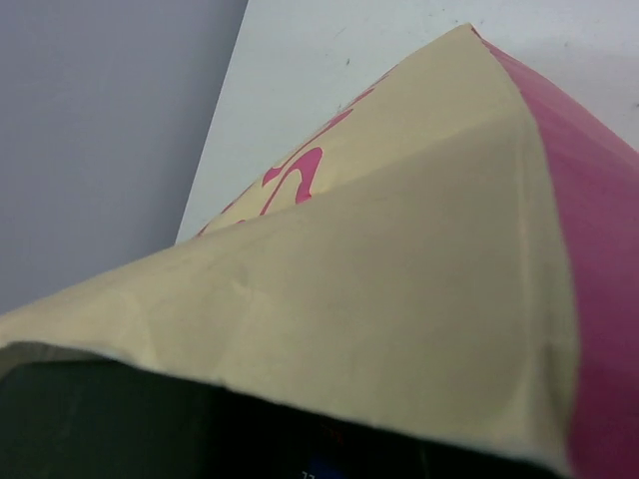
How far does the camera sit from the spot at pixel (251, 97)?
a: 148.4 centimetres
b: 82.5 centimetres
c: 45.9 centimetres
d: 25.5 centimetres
c
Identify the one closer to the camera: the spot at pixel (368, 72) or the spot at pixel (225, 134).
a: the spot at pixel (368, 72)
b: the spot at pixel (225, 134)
a
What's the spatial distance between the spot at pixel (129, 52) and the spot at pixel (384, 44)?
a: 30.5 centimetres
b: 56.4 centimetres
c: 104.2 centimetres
a
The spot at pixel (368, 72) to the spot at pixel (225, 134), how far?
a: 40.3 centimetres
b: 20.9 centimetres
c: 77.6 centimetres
b
